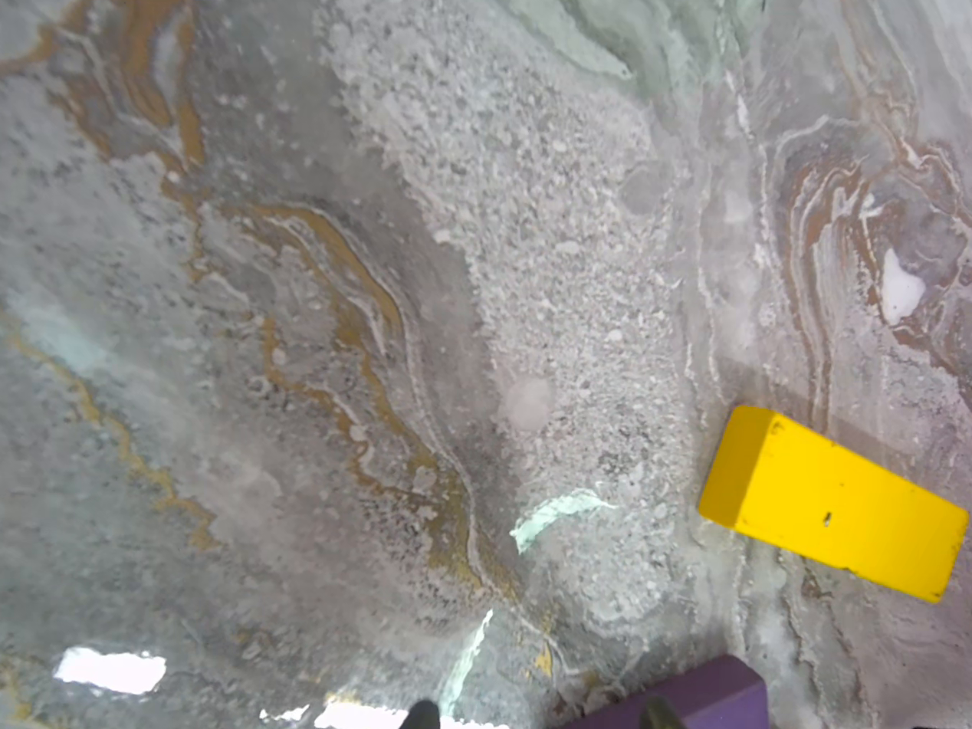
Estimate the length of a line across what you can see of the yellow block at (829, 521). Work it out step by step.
Physical span ≈ 2.8 cm
Edge pixels: (816, 558), (855, 454)
Apparent span = √((855 − 816)² + (558 − 454)²) = 111 px
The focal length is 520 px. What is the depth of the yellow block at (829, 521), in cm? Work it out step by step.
Depth = focal length × physical span / apparent span = 520 × 2.8 / 111 = 13.1 cm
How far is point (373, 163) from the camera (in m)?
0.101
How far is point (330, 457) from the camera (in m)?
0.105
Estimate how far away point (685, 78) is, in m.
0.124
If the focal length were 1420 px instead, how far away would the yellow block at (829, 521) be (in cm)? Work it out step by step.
Depth = focal length × physical span / apparent span = 1420 × 2.8 / 111 = 35.8 cm
